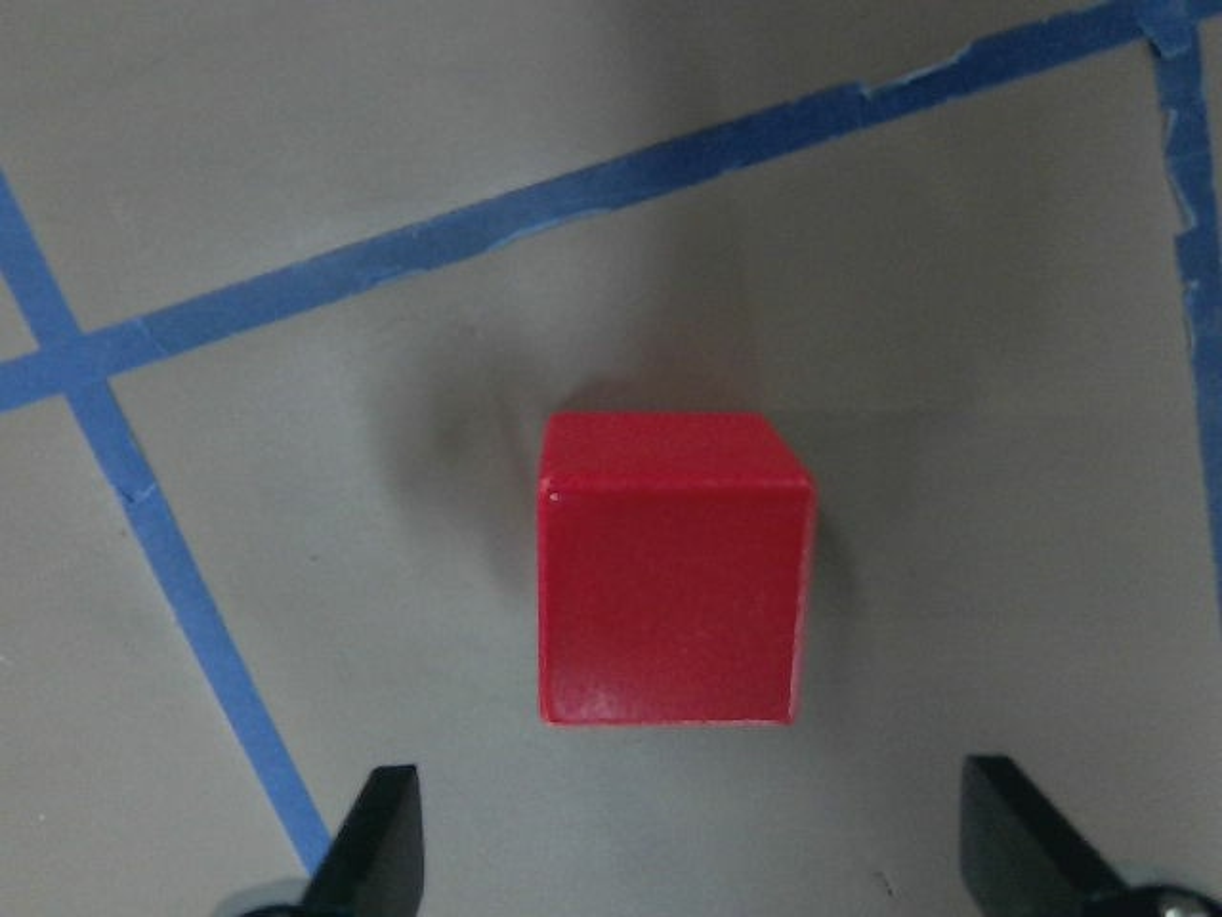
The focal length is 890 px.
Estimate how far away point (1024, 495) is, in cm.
20.6
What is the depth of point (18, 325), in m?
0.187
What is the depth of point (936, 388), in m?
0.198
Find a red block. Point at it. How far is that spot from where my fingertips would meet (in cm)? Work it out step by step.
Where the fingertips would meet: at (684, 779), depth ≈ 16.0 cm
Red block: at (676, 516), depth ≈ 15.4 cm
Forward = object depth - fingertip depth = 15.4 - 16.0 = -0.6 cm
Right of the fingertips ≈ -0.2 cm
Down from the fingertips ≈ -4.8 cm
Straight-line distance = √(forward² + right² + down²) = √((-0.6)² + (-0.2)² + (-4.8)²) = 4.8 cm
